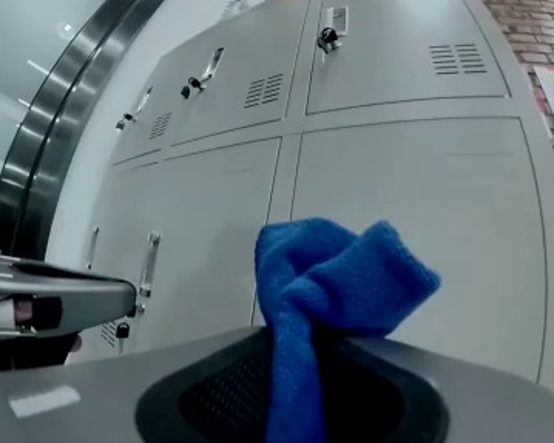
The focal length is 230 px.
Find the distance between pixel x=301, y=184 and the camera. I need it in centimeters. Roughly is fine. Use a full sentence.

Pixel x=301, y=184 is at a depth of 27 cm.

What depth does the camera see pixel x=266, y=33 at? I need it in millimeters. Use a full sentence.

Pixel x=266, y=33 lies at roughly 415 mm from the camera.

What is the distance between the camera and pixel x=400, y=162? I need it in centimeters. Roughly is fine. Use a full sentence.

In this image, the depth of pixel x=400, y=162 is roughly 22 cm.

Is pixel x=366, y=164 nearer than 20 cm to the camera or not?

No

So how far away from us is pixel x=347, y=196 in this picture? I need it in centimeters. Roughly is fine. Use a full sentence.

The camera is separated from pixel x=347, y=196 by 24 cm.

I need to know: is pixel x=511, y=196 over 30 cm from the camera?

No

